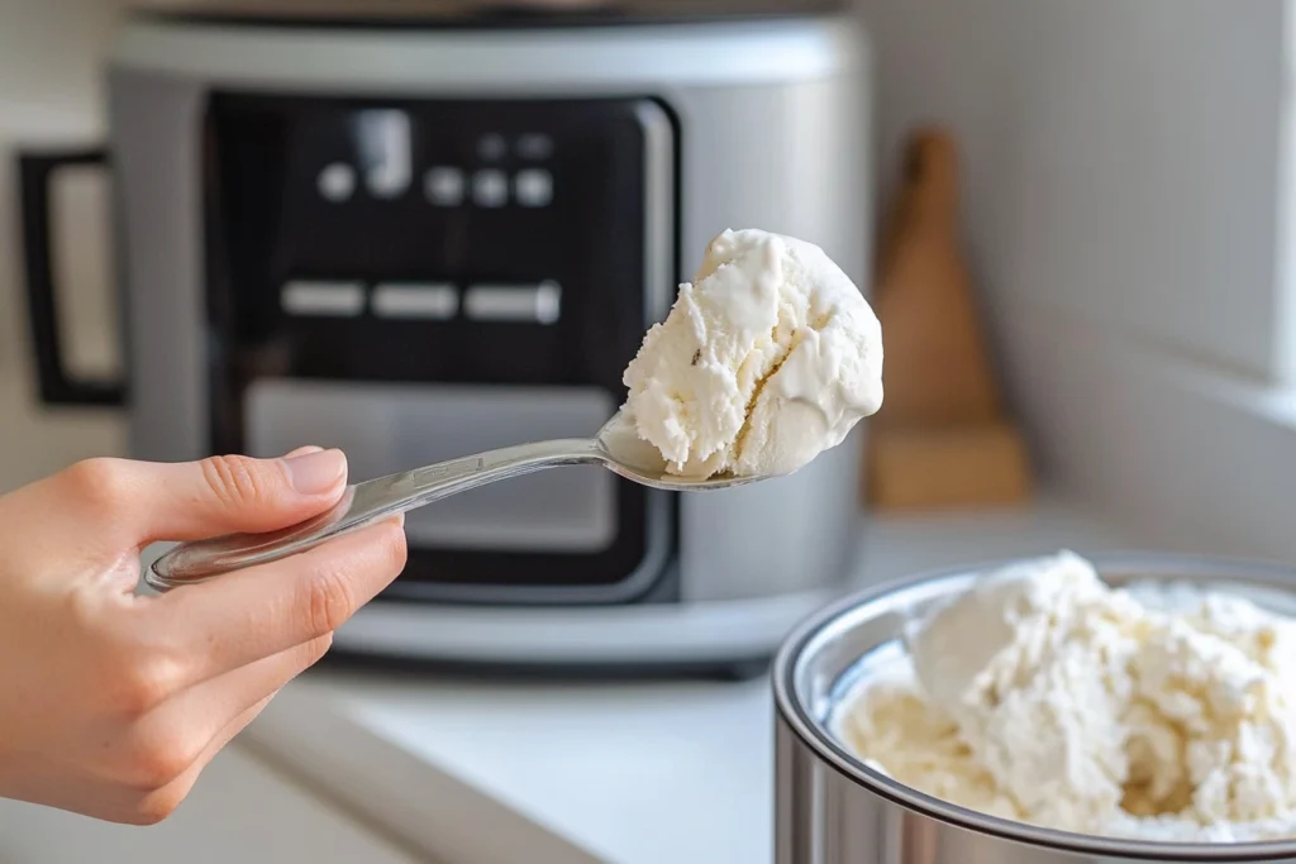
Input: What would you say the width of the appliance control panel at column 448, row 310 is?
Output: 221 millimeters
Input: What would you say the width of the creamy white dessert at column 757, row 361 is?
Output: 76 millimeters
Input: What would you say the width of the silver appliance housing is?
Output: 338 millimeters
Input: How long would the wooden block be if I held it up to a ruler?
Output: 79 millimeters
